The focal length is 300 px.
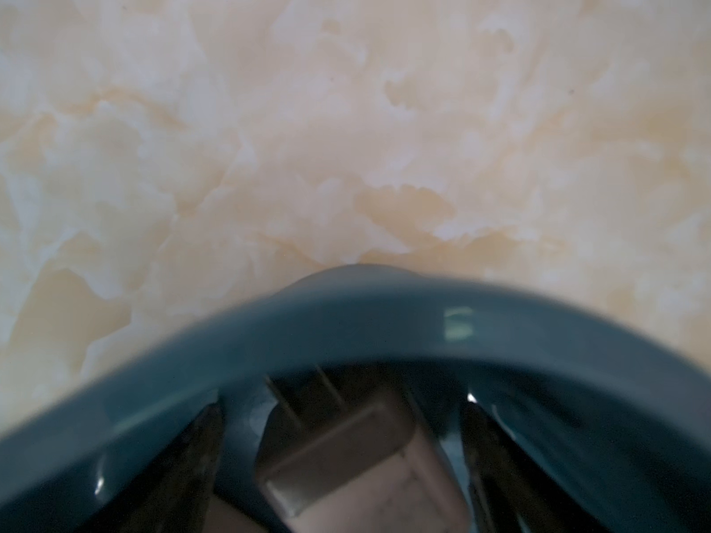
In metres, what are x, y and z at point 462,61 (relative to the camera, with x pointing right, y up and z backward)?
(0.029, 0.052, -0.081)

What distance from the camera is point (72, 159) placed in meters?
0.082

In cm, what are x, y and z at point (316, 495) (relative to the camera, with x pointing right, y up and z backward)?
(-0.9, -4.9, -6.9)

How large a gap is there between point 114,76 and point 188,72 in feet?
0.067

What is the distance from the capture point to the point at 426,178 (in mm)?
86

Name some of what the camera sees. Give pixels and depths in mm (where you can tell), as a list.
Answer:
- pink-beige plug (353, 461): 69 mm
- dark blue box (385, 313)

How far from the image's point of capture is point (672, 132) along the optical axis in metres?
0.086

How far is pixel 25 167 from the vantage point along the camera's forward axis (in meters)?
0.081

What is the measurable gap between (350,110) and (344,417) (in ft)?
0.243

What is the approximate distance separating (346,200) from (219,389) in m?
0.065

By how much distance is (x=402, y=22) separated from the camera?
78mm

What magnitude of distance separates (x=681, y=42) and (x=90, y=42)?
0.158m

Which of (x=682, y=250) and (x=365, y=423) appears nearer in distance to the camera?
(x=365, y=423)

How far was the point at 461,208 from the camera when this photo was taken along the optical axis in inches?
3.45

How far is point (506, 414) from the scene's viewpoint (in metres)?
0.096

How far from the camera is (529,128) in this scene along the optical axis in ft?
0.277

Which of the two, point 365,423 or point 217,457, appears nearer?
point 365,423
